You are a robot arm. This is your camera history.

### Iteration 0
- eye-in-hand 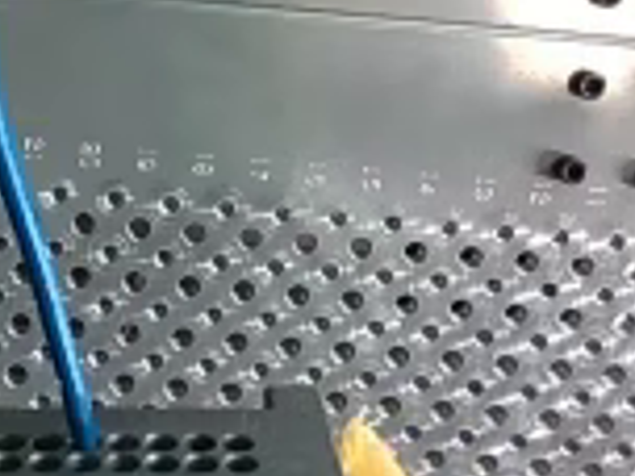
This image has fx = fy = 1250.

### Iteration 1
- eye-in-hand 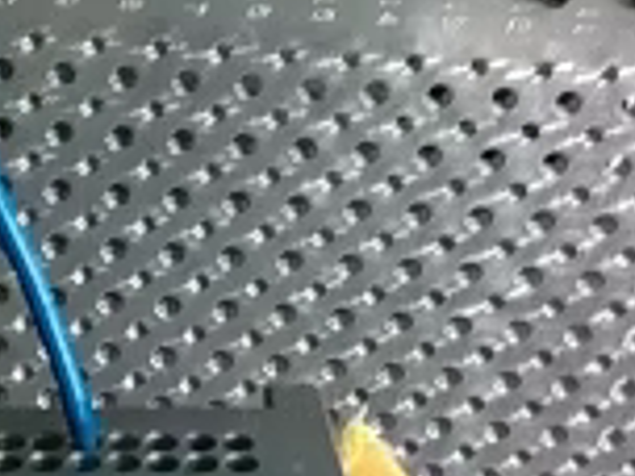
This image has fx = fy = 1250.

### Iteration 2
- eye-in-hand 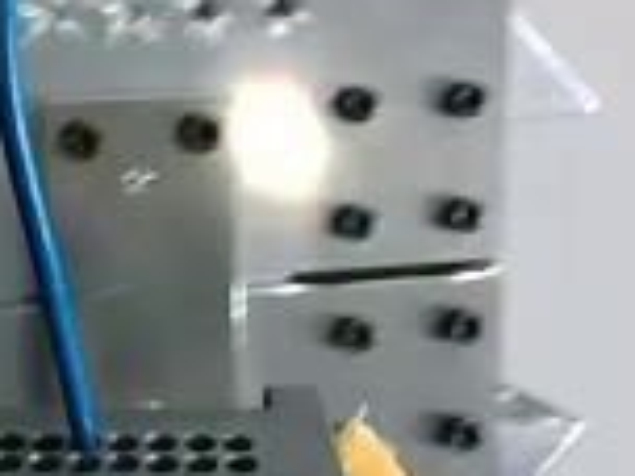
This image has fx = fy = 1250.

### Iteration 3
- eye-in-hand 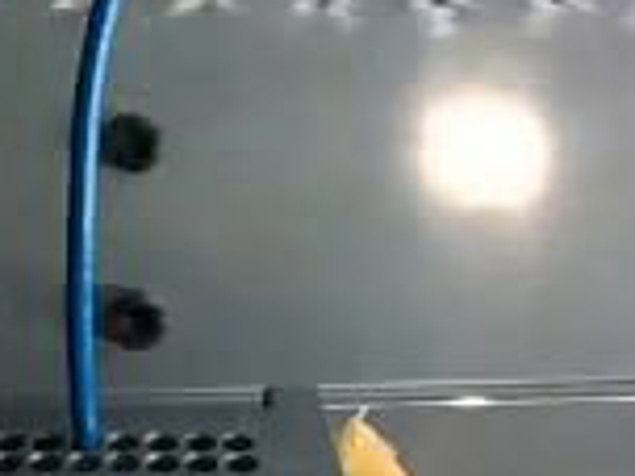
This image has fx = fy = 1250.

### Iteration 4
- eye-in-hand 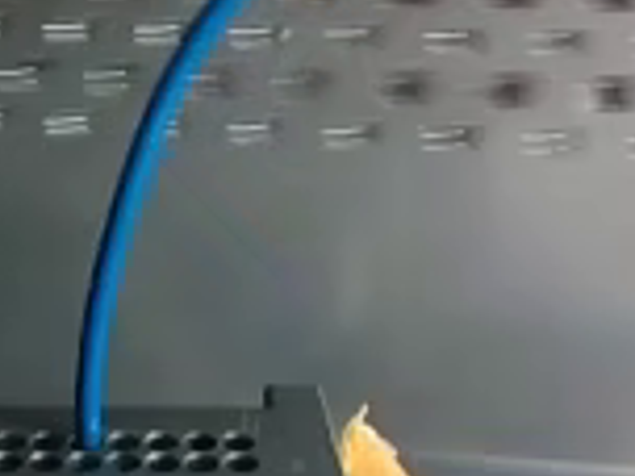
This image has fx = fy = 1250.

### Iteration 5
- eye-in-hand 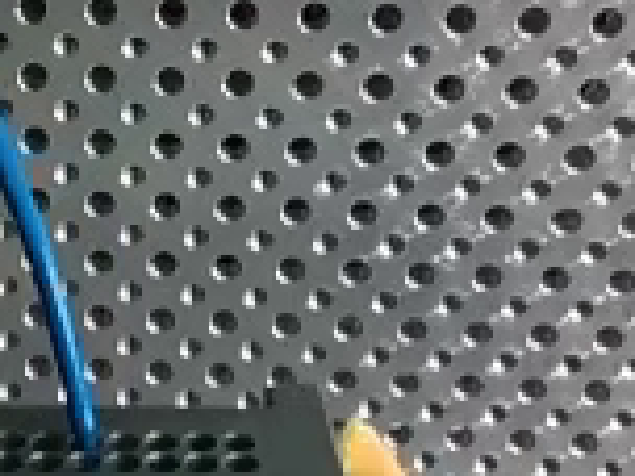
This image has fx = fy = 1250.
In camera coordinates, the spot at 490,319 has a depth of 41 cm.
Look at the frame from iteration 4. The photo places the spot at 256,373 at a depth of 28 cm.
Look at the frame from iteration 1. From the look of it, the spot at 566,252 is 44 cm from the camera.
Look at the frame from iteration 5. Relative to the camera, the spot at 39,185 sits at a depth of 38 cm.
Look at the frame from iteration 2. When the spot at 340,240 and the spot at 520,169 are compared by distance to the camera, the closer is the spot at 340,240.
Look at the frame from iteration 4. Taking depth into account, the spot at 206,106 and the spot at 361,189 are 4 cm apart.
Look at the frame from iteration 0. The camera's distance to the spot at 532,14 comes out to 45 cm.
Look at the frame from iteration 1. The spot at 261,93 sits 41 cm from the camera.
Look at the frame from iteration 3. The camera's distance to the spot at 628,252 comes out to 23 cm.
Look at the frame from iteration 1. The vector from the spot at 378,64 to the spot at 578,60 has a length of 6 cm.
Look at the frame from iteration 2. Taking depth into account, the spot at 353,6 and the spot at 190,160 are 6 cm apart.
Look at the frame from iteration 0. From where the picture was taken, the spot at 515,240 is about 47 cm away.
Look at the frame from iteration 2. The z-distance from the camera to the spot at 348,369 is 34 cm.
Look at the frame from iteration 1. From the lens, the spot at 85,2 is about 39 cm away.
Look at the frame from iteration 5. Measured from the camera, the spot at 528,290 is 41 cm away.
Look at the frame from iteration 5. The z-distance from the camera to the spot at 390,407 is 42 cm.
